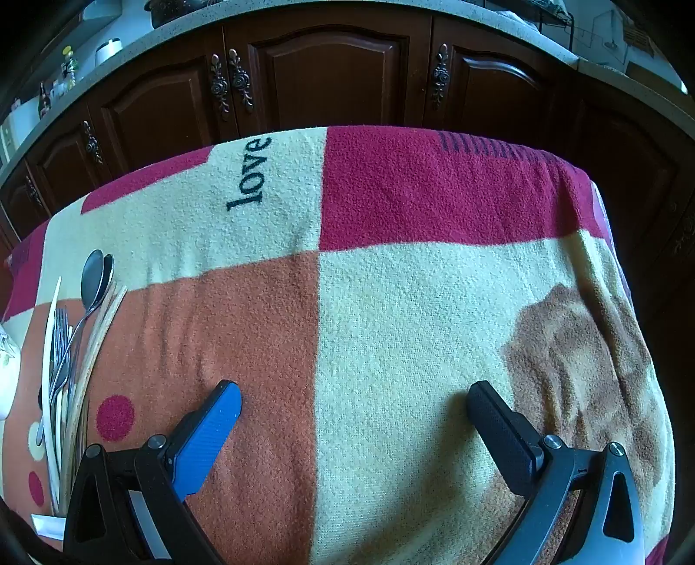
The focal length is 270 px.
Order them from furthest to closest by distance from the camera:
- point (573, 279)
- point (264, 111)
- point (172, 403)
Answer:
point (264, 111) → point (573, 279) → point (172, 403)

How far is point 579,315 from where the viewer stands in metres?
0.13

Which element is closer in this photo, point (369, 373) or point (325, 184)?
point (369, 373)

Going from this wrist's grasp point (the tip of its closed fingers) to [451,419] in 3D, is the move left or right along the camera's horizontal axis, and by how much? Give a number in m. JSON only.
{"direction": "right", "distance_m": 0.042}

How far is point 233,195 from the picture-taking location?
14.9cm

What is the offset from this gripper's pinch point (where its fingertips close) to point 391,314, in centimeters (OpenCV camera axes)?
(1.9, -3.4, 0.1)

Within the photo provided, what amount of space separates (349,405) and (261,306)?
0.219 feet

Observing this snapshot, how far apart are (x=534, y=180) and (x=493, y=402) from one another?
0.17 metres

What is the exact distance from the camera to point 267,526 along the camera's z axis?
7.5cm

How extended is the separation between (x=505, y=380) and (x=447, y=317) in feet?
0.14

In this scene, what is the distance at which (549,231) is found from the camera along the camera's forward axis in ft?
0.49

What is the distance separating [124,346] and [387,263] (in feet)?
0.55

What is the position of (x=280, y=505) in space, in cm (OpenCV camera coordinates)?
(-2.7, 7.6, 8.1)

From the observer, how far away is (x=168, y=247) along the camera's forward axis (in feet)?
0.49

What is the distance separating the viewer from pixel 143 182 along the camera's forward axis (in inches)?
5.88

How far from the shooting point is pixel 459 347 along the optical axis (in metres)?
0.12

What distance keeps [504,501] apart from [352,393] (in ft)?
0.28

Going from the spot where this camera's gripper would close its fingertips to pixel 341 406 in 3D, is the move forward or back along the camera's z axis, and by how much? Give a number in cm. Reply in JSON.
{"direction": "back", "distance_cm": 2.2}

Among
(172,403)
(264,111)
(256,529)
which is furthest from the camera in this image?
(264,111)

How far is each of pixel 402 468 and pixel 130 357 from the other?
15.5 centimetres

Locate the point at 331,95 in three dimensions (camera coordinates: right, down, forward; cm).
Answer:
(-3.7, -42.5, 40.9)

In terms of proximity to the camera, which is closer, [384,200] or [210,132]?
[384,200]

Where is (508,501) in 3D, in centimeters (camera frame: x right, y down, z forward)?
(6.5, 8.0, 7.5)

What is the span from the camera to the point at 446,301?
0.437 ft

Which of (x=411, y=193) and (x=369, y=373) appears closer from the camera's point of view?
(x=369, y=373)

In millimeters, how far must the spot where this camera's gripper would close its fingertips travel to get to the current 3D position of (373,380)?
19

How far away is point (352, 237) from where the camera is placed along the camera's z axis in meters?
0.15
